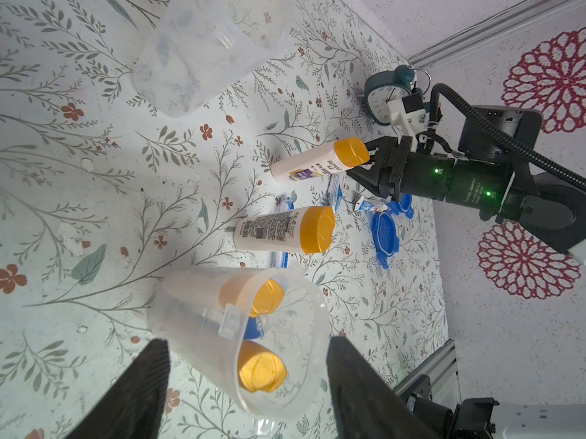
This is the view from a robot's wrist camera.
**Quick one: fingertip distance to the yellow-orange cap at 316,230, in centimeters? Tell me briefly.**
Something like 13.8 centimeters.

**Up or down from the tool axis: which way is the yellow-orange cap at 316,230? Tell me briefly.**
You'd move down.

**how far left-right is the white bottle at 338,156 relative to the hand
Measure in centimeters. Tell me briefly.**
It's 8.5 centimeters right.

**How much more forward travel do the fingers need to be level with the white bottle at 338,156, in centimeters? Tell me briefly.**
About 20.8 centimeters.

